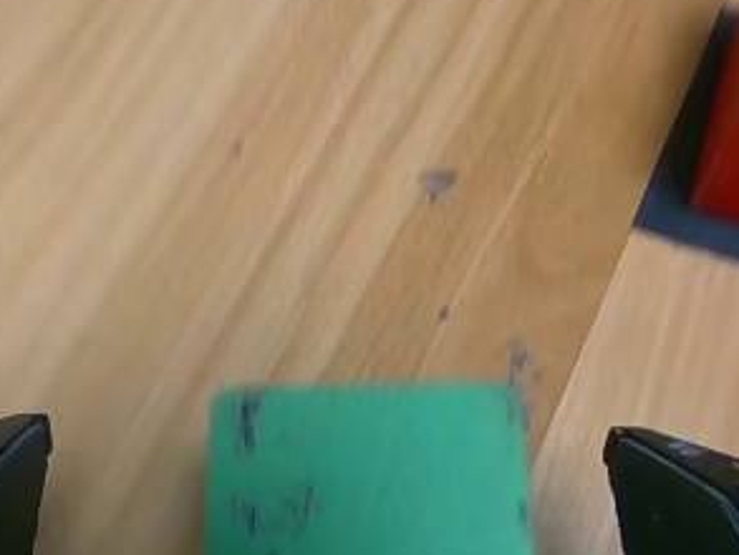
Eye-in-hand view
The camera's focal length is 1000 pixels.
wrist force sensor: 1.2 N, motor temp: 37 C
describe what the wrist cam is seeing A scuffed green block sits on a wooden surface between two dark gripper fingers, with a red object on a dark base partly visible at the upper right.
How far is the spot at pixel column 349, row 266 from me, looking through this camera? About 0.180 m
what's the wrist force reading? 1.2 N
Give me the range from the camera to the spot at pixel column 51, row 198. About 0.187 m
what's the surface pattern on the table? It has streaky wood grain running diagonally.
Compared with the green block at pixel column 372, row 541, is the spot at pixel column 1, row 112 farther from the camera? Yep
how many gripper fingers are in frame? Two
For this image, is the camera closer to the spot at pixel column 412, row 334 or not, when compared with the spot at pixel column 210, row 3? Yep
